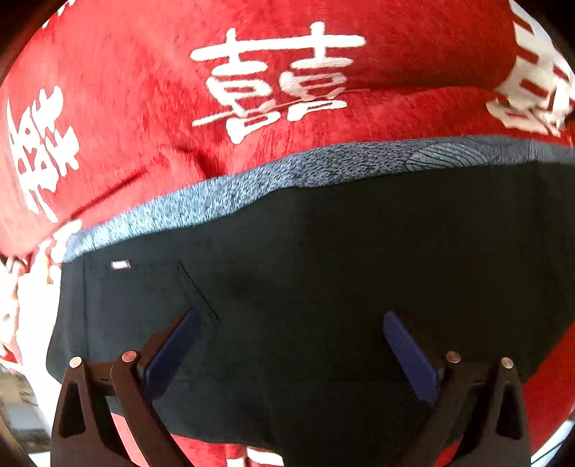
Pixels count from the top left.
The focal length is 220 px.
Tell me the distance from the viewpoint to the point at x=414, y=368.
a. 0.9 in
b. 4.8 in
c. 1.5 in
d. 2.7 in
d.
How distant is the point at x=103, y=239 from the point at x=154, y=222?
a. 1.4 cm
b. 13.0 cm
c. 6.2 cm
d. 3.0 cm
c.
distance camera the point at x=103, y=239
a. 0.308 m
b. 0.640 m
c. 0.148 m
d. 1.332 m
c.
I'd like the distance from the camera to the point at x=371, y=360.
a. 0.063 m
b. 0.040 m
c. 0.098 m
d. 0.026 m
c.
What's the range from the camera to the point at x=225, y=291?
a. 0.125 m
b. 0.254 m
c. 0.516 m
a.
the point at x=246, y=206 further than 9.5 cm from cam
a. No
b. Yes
b.
